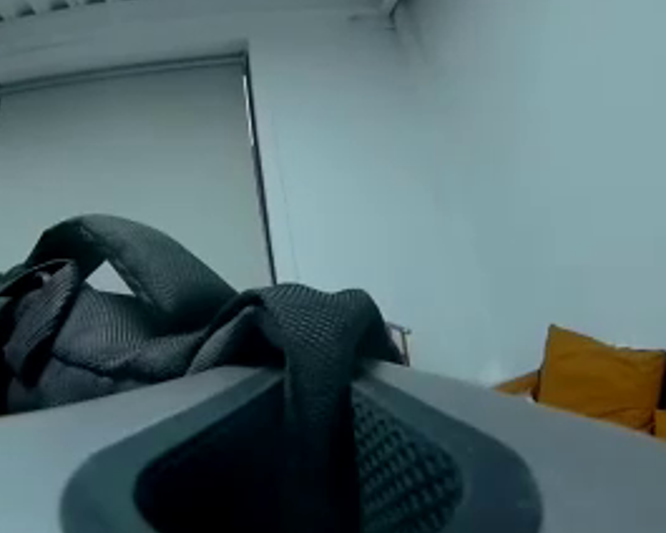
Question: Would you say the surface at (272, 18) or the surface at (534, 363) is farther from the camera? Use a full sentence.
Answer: When the surface at (272, 18) and the surface at (534, 363) are compared by camera distance, the farther is the surface at (272, 18).

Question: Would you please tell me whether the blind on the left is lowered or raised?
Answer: Lowered

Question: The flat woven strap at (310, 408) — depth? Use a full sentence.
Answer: Relative to the camera, the flat woven strap at (310, 408) sits at a depth of 0.09 m.

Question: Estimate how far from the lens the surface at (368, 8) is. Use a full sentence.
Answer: The surface at (368, 8) has a depth from the camera of 2.00 m.

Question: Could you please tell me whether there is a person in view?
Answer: No, there is no person in view.

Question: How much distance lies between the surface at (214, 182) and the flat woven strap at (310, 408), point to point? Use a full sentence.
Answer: Measured in 3D, the distance from the surface at (214, 182) to the flat woven strap at (310, 408) is 2.08 m.

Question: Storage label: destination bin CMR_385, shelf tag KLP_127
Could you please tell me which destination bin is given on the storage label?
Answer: CMR_385

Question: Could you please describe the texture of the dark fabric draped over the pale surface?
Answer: The dark fabric has a fine, ribbed woven texture.

